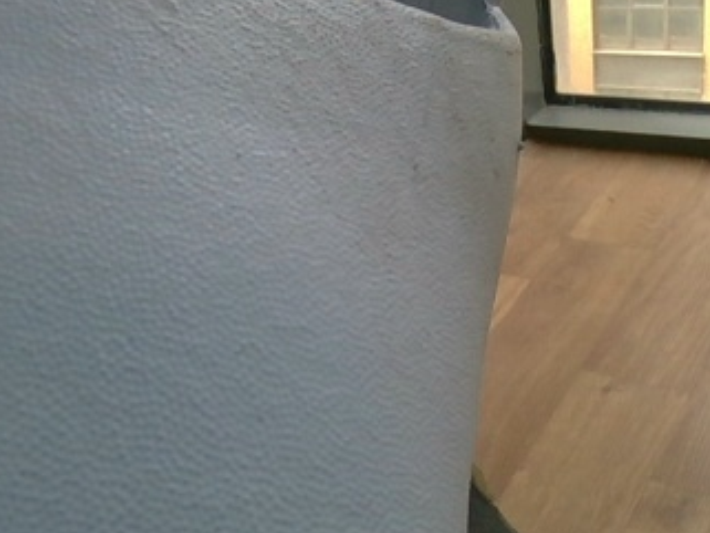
**Question:** Distance from the surface at x=649, y=273 to the surface at x=111, y=363?
1. 25 inches
2. 41 inches
**Answer:** 2

**Question:** I want to know how far the surface at x=686, y=281 is from the surface at x=129, y=288.
1. 11 inches
2. 21 inches
3. 41 inches
4. 6 inches
**Answer:** 3

**Question:** is the surface at x=686, y=281 behind the surface at x=129, y=288 depth-wise
1. Yes
2. No
**Answer:** 1

**Question:** Which would the camera see as farther away: the surface at x=543, y=388 or the surface at x=111, y=363?
1. the surface at x=111, y=363
2. the surface at x=543, y=388
**Answer:** 2

**Question:** Straight-line distance, the surface at x=702, y=487 to the surface at x=543, y=388?
1. 7 inches
2. 4 inches
3. 2 inches
4. 14 inches
**Answer:** 1

